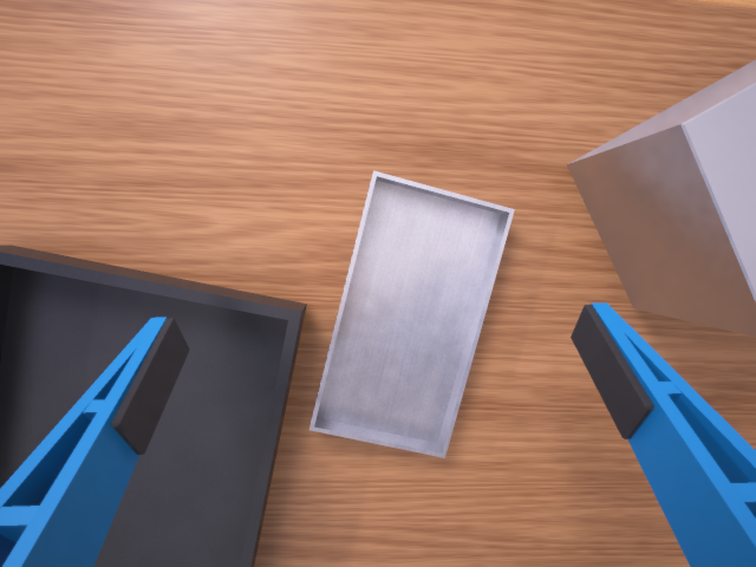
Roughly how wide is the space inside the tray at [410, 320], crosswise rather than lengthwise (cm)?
about 5.0 cm
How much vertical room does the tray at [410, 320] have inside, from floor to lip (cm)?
about 0.8 cm
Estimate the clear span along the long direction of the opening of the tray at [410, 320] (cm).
about 9.4 cm
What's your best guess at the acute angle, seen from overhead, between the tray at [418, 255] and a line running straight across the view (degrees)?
about 76°
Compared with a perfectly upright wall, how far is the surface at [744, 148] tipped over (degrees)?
about 90°
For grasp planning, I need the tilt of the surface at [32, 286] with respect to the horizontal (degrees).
about 0°
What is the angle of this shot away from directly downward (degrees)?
about 7°
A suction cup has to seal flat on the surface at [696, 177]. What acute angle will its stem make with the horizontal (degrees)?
about 1°
